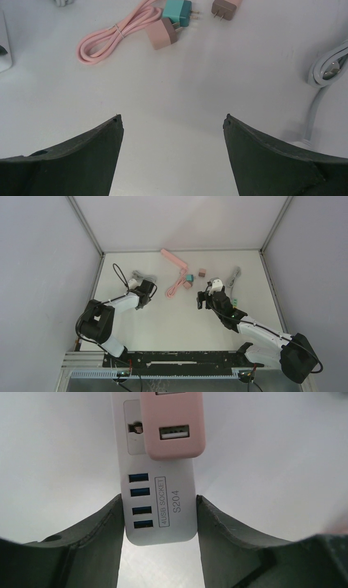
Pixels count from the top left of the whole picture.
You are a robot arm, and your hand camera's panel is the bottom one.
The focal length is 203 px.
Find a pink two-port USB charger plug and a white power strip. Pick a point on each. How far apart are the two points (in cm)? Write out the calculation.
Pink two-port USB charger plug: pixel (172, 409), depth ≈ 9.7 cm
White power strip: pixel (177, 517), depth ≈ 12.8 cm
Offset across the image ≈ 5.8 cm
Depth offset = 12.8 - 9.7 = 3.1 cm
Total distance = √(offset across the image² + depth offset²) = √(5.8² + 3.1²) = 6.6 cm
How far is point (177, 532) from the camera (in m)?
0.13
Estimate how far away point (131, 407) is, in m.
0.12
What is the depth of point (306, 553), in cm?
3.9
